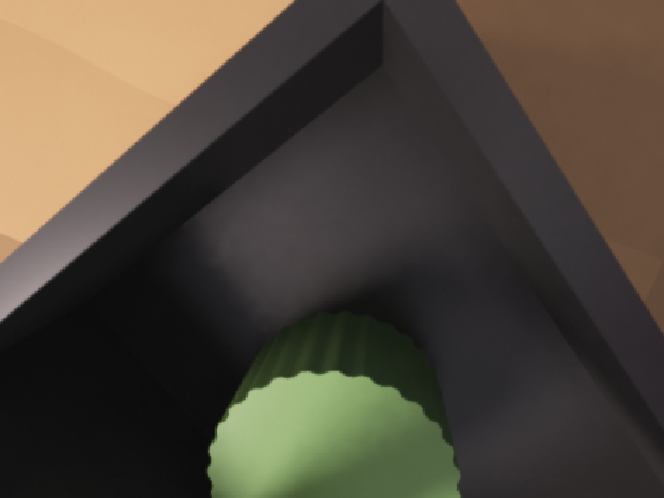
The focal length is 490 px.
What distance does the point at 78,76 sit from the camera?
113 mm

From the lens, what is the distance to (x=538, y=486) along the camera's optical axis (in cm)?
12.3

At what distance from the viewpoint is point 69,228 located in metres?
0.059

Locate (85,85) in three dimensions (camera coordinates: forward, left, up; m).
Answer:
(0.113, 0.057, 0.037)

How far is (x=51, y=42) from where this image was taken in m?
0.112

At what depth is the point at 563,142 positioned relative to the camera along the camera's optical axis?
0.107 meters

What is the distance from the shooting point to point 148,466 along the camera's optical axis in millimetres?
107

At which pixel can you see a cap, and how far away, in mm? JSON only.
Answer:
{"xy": [341, 446], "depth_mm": 91}

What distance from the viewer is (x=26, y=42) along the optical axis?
0.368 ft

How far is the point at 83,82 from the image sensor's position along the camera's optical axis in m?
0.113

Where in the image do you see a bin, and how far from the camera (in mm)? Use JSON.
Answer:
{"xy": [310, 235], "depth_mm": 113}
